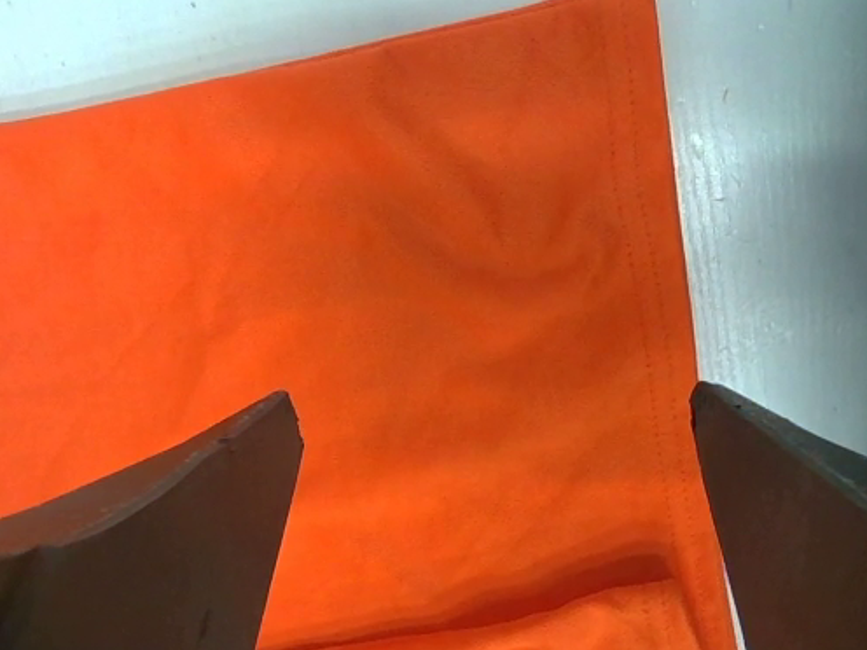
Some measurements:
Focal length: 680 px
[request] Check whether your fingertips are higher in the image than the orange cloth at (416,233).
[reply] No.
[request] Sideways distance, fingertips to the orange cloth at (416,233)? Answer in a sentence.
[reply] I'd say 25mm to the left.
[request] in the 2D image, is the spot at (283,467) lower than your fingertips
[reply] Yes.
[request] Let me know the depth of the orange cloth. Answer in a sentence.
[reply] That's 212mm.
